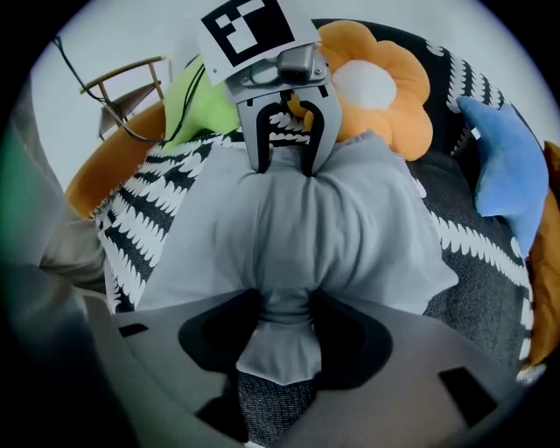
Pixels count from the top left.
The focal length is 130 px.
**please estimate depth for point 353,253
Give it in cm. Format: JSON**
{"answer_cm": 10.1}

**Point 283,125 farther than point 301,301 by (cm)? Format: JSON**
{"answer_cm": 13.6}

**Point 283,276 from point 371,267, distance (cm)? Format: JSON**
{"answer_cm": 7.5}

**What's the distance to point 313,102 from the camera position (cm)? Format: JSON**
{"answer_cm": 10.6}

